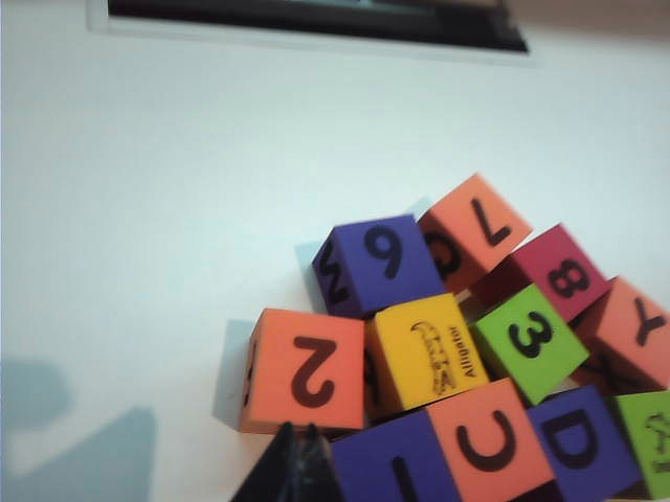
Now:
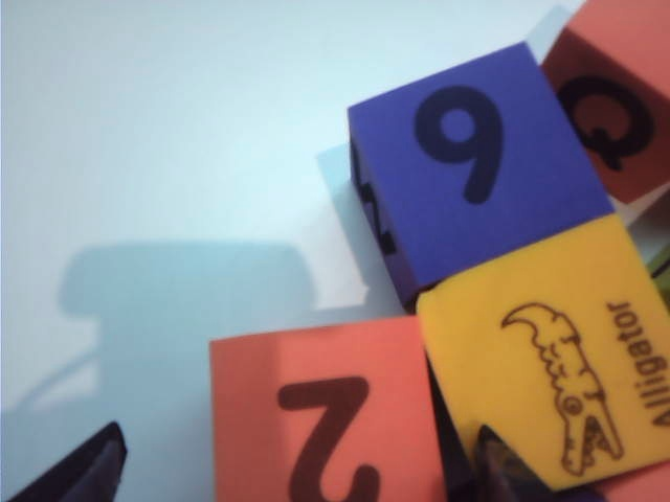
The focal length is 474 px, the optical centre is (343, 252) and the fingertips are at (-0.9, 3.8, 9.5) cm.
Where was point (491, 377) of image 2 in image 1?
[403, 350]
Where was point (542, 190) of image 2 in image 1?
[418, 277]
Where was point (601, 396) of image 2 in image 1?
[447, 363]
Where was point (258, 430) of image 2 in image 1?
[282, 354]
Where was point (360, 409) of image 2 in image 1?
[331, 355]
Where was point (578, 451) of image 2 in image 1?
[439, 384]
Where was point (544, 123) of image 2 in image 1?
[418, 248]
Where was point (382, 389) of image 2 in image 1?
[342, 349]
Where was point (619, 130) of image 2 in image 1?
[446, 260]
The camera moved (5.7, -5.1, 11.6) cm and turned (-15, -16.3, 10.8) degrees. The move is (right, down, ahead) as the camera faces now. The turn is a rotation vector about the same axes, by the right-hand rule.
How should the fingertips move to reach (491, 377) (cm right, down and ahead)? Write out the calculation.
Same point in image 1: (403, 350)
Lens distortion: small
With the camera's turn undone = (403, 350) rotated by (15, 16.3, -10.8) degrees = (554, 200)
Shift in y = 200 - 377 = -177 px
Pixels from centre = 200 - 252 = -52 px
Depth = (focal length * move down - pixels from centre * move ahead) / shift = (474 * (-5.1) - (-52) * 11.6) / (-177) = (-2417.4 - (-603.2)) / (-177) = -1814.2 / (-177) = 10.2 cm
Right of the camera = (x - centre x) * depth / focal length = (491 - 343) * 10.2 / 474 = 3.2 cm
Down from the camera = (y - centre y) * depth / focal length = (377 - 252) * 10.2 / 474 = 2.7 cm
From the fingertips = (right, down, depth) - fingertips = (3.2, 2.7, 10.2) - (-0.9, 3.8, 9.5) = (4.1, -1.1, 0.7) cm
Would the fingertips close on that exact spot? maybe
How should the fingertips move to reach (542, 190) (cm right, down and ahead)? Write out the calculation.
Same point in image 1: (418, 277)
Lens distortion: small
With the camera's turn undone = (418, 277) rotated by (15, 16.3, -10.8) degrees = (562, 117)
Shift in y = 117 - 190 = -73 px
Pixels from centre = 117 - 252 = -135 px
Depth = (focal length * move down - pixels from centre * move ahead) / shift = (474 * (-5.1) - (-135) * 11.6) / (-73) = (-2417.4 - (-1566)) / (-73) = -851.4 / (-73) = 11.7 cm
Right of the camera = (x - centre x) * depth / focal length = (542 - 343) * 11.7 / 474 = 4.9 cm
Down from the camera = (y - centre y) * depth / focal length = (190 - 252) * 11.7 / 474 = -1.5 cm
From the fingertips = (right, down, depth) - fingertips = (4.9, -1.5, 11.7) - (-0.9, 3.8, 9.5) = (5.8, -5.3, 2.2) cm
Would the fingertips close on that exact spot? no
